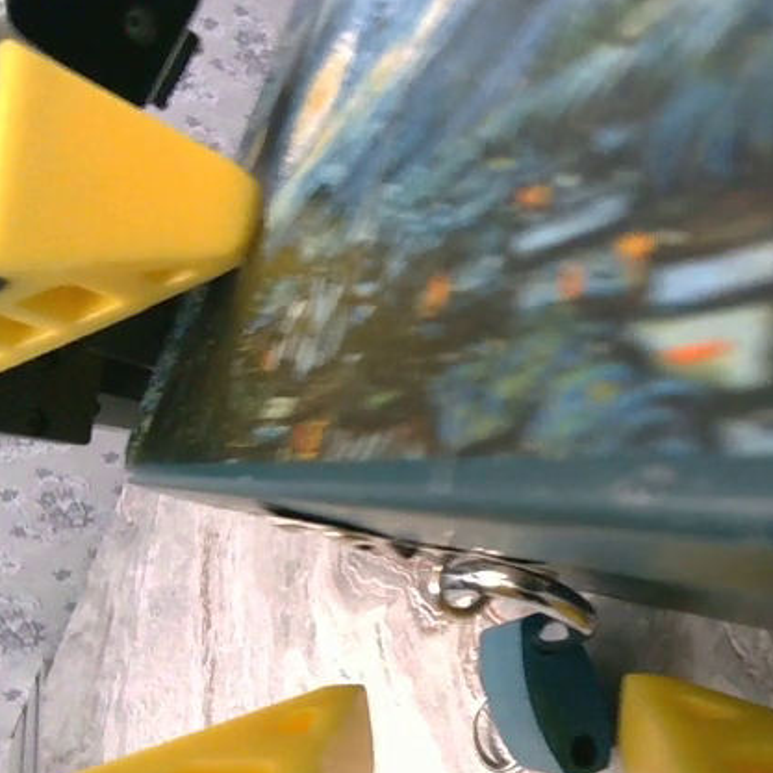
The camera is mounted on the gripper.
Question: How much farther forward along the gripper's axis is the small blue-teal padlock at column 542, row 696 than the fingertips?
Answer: 1.1 centimeters.

